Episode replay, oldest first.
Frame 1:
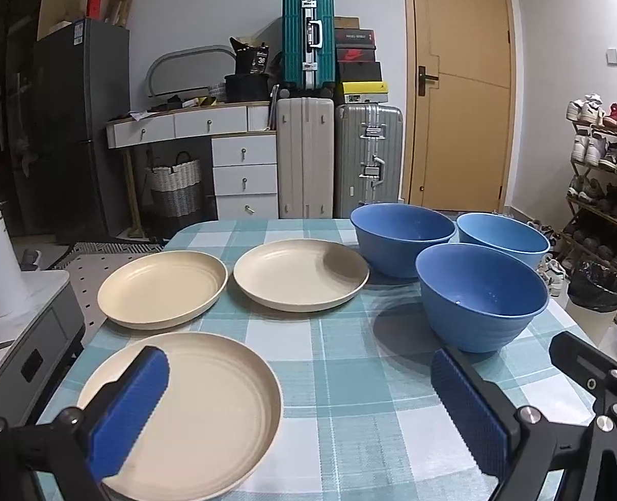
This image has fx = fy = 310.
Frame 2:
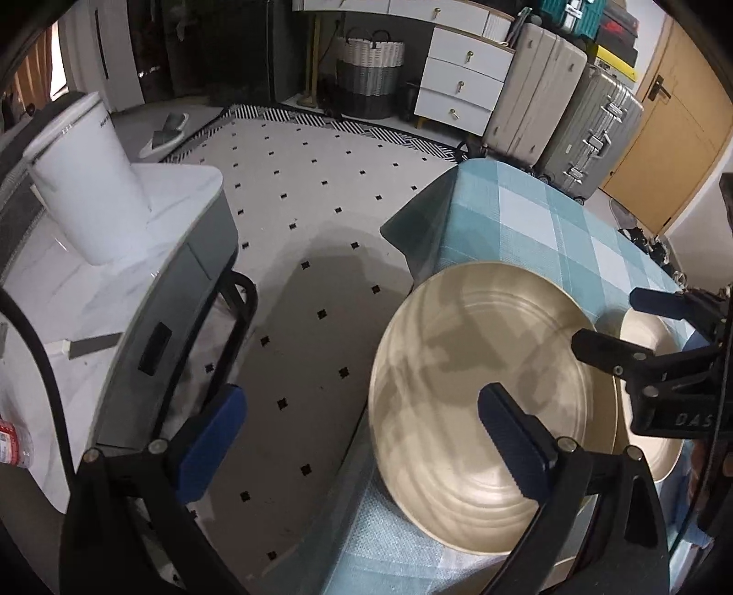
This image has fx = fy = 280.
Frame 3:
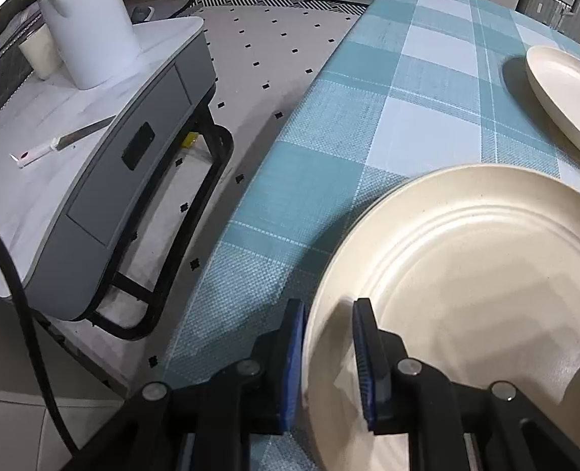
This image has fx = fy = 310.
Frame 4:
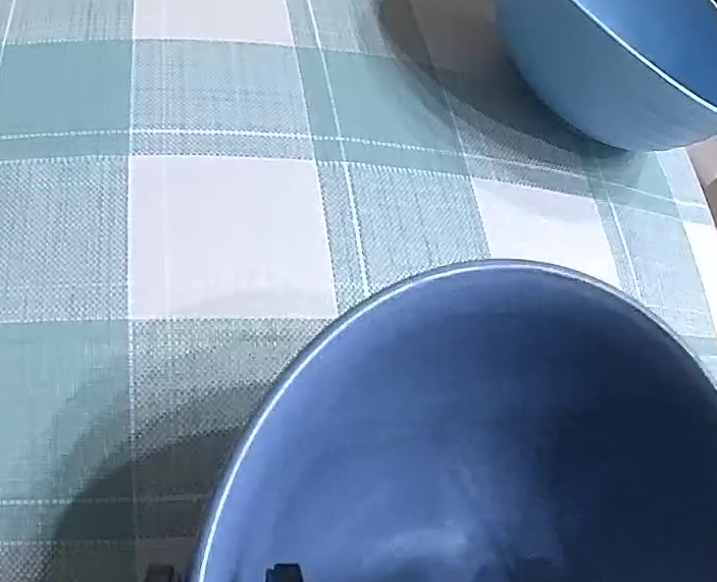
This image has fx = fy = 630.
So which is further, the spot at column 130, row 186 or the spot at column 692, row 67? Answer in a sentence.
Depth comparison of the spot at column 130, row 186 and the spot at column 692, row 67: the farther is the spot at column 692, row 67.
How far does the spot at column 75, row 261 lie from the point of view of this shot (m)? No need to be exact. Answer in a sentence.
The spot at column 75, row 261 has a depth from the camera of 0.21m.
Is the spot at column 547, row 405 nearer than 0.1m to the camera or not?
no
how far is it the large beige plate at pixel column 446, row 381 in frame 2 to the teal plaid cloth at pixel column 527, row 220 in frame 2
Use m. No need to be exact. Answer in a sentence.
distance from the large beige plate at pixel column 446, row 381 in frame 2 to the teal plaid cloth at pixel column 527, row 220 in frame 2 is roughly 0.21m
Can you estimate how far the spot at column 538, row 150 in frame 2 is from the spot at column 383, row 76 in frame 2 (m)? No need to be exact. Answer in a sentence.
A string stretched from the spot at column 383, row 76 in frame 2 to the spot at column 538, row 150 in frame 2 would measure 0.78m.
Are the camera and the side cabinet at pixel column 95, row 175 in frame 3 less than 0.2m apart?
no
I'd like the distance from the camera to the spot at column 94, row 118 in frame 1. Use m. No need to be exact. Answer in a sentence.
The distance between the lens and the spot at column 94, row 118 in frame 1 is 1.35m.
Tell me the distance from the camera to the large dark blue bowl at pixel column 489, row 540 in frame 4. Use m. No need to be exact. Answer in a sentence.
Looking through the camera, the large dark blue bowl at pixel column 489, row 540 in frame 4 is about 0.18m away.
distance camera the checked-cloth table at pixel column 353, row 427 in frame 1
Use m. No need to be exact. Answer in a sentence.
The camera's distance to the checked-cloth table at pixel column 353, row 427 in frame 1 comes out to 0.24m.
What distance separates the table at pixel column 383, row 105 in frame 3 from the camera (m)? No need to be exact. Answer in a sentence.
The table at pixel column 383, row 105 in frame 3 appears at a camera distance of 0.20m.
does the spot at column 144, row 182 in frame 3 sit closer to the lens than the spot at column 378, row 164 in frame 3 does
no
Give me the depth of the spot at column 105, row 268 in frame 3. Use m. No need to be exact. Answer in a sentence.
The depth of the spot at column 105, row 268 in frame 3 is 0.42m.
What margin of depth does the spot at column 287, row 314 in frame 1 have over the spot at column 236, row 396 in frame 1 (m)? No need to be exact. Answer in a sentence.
Along the viewing axis, the spot at column 287, row 314 in frame 1 lies beyond the spot at column 236, row 396 in frame 1 by 0.13m.
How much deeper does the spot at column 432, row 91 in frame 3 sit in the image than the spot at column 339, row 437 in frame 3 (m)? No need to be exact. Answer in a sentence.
Along the optical axis, the spot at column 432, row 91 in frame 3 is offset behind the spot at column 339, row 437 in frame 3 by 0.11m.
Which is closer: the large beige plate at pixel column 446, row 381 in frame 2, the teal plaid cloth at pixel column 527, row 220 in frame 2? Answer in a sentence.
Of the teal plaid cloth at pixel column 527, row 220 in frame 2 and the large beige plate at pixel column 446, row 381 in frame 2, the one nearer the lens is the large beige plate.
